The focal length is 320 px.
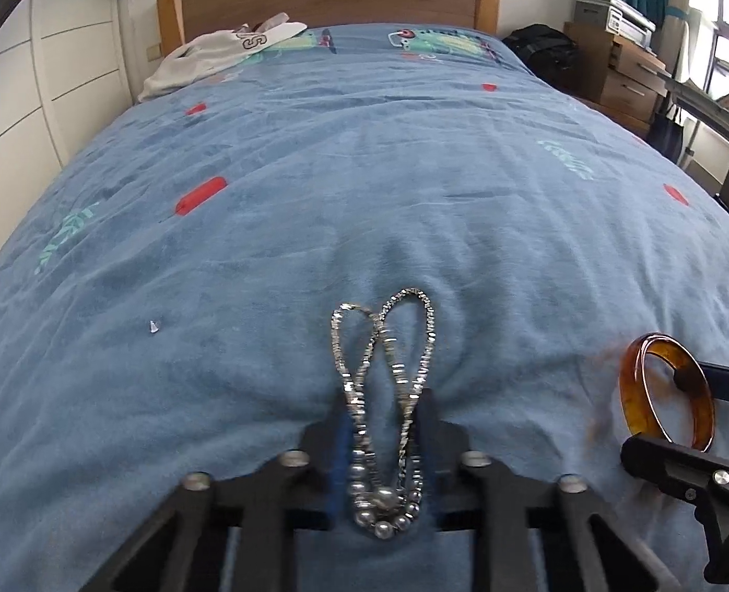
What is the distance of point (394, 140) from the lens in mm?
264

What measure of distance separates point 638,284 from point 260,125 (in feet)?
1.241

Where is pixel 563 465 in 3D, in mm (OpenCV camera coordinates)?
(73, 62, 90)

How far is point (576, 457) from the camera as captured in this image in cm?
9.1

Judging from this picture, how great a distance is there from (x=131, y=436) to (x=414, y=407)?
11.8cm

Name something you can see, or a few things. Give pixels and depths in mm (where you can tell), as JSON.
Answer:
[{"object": "black bag", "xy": [543, 53]}, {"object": "blue bedspread", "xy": [377, 194], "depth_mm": 199}, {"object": "tiny pale fleck", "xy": [153, 327], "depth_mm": 136}, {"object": "necklace", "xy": [385, 371]}, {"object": "white garment", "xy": [220, 58]}]

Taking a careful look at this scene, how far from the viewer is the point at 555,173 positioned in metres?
0.238

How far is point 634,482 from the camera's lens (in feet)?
0.259

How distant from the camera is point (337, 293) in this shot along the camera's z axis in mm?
146

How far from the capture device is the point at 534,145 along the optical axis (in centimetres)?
28.5

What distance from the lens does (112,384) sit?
11.4 cm

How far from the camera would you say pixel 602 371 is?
112 millimetres

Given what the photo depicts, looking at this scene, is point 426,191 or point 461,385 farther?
point 426,191

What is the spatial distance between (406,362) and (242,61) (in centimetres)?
107.6

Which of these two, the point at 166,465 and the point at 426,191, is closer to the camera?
the point at 166,465

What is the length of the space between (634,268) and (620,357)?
8.4 cm

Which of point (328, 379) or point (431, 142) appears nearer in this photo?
point (328, 379)

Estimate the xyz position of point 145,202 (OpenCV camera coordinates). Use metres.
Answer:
(-0.188, -0.082, 0.221)
